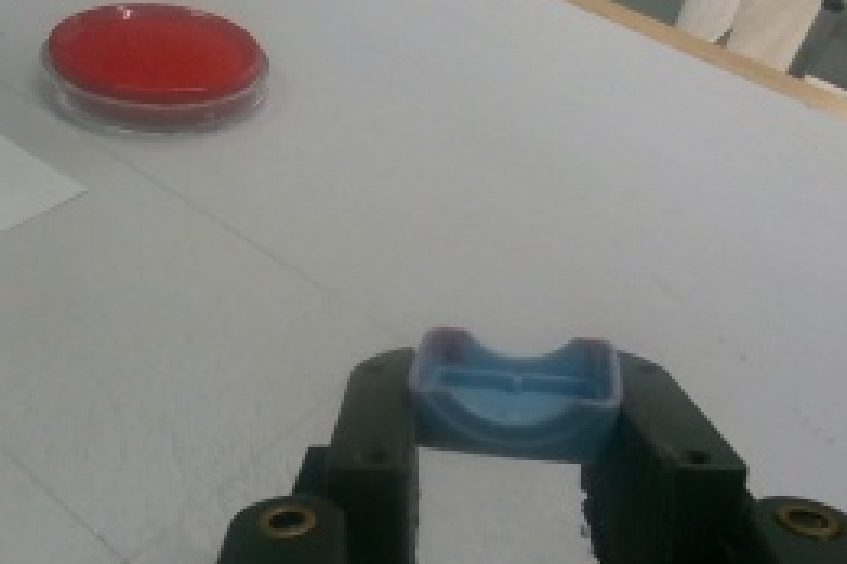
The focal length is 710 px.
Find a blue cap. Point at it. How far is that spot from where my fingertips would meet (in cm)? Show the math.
Where the fingertips would meet: at (495, 409), depth ≈ 11.2 cm
Blue cap: at (507, 390), depth ≈ 9.4 cm
Forward = object depth - fingertip depth = 9.4 - 11.2 = -1.8 cm
Right of the fingertips ≈ 0.0 cm
Down from the fingertips ≈ -0.4 cm
Straight-line distance = √(forward² + right² + down²) = √((-1.8)² + 0.0² + (-0.4)²) = 1.8 cm
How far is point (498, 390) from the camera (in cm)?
9.4
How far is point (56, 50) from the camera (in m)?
0.250
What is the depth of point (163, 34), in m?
0.272
